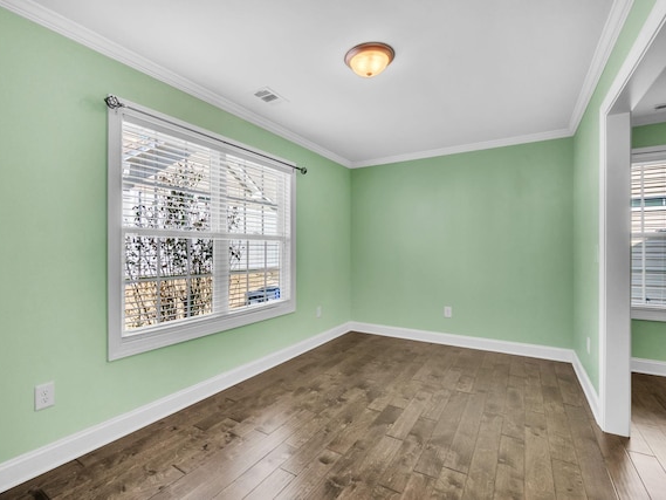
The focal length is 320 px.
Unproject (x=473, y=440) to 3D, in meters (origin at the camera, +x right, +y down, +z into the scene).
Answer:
(0.90, 1.23, 2.11)

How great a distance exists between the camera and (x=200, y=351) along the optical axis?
2.61 metres

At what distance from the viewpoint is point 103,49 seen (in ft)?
6.50

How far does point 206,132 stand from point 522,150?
11.4 feet

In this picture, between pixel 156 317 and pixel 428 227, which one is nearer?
pixel 156 317

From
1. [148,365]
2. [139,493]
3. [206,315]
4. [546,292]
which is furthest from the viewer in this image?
[546,292]

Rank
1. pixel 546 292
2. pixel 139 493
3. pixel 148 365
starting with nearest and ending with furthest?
pixel 139 493
pixel 148 365
pixel 546 292

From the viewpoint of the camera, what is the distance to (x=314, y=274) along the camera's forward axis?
4.08 m

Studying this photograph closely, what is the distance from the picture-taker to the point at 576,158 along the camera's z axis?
3.39 metres

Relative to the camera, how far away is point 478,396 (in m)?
2.77

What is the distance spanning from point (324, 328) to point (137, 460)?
8.68 ft

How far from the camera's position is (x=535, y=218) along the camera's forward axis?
377 cm

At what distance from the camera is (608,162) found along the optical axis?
2.16m

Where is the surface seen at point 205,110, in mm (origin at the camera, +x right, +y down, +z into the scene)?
(-1079, -1173, 2655)

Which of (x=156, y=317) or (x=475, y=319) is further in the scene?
(x=475, y=319)

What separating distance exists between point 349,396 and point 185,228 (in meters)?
1.93

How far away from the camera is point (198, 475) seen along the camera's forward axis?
171 centimetres

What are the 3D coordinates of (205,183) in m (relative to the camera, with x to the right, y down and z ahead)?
(-1.08, -0.56, 2.66)

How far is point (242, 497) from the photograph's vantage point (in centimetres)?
158

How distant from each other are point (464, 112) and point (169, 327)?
3.23 meters

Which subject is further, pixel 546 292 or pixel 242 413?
pixel 546 292

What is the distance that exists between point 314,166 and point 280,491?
3.39m

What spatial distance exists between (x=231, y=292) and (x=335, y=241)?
1.92 meters
